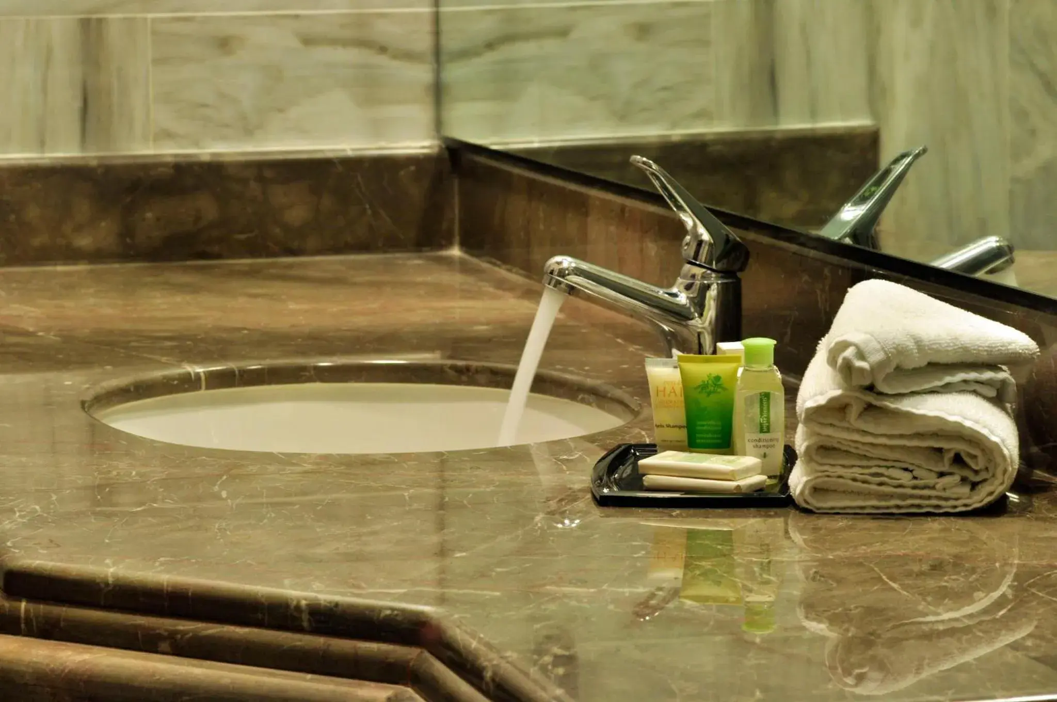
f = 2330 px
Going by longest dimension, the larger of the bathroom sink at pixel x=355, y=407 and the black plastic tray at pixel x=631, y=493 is the bathroom sink.
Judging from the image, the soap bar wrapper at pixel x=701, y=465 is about 8 centimetres long.
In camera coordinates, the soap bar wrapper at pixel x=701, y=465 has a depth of 153 centimetres.
